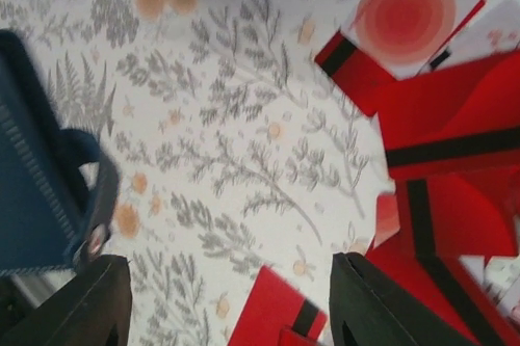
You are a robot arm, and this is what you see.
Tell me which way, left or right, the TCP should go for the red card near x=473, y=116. Right
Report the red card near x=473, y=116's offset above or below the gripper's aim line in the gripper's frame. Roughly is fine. 0.02 m down
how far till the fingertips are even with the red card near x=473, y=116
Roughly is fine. 0.13 m
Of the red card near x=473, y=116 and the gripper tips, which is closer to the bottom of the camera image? The gripper tips
